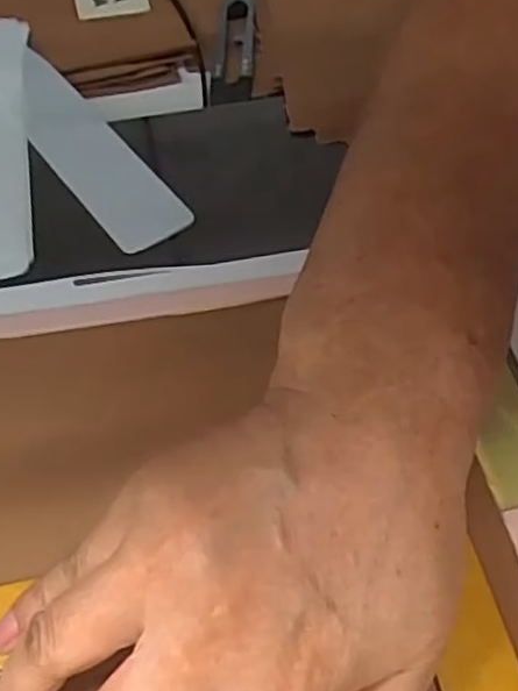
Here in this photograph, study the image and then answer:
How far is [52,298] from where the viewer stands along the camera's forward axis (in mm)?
304

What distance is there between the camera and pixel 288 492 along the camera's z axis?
0.196 metres

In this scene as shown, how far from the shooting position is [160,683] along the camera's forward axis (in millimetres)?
186

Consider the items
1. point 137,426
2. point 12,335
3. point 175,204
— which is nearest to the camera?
point 137,426

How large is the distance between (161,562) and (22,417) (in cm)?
10.5

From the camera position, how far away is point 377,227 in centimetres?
22.9

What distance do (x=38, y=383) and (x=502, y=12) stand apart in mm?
207

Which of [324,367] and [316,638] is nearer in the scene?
[316,638]

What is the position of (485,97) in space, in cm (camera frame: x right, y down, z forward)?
(7.5, -8.1, 24.5)

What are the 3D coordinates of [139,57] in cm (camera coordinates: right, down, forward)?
(-6.4, -15.4, 40.1)

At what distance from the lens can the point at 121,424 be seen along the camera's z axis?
0.864 feet

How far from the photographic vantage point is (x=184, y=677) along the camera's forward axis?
0.607 feet

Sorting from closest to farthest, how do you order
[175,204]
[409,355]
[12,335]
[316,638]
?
[316,638]
[409,355]
[12,335]
[175,204]

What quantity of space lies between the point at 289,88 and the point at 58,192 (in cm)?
12.7

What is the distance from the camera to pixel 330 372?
20.9cm

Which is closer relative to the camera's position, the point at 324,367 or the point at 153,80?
the point at 324,367

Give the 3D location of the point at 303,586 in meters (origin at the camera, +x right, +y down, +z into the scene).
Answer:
(0.011, 0.061, 0.187)

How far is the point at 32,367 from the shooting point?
11.07 inches

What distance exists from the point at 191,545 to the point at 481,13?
197mm

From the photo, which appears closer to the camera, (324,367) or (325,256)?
(324,367)

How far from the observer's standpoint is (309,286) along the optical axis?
0.230m

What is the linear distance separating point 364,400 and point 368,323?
23mm

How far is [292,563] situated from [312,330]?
0.220 ft
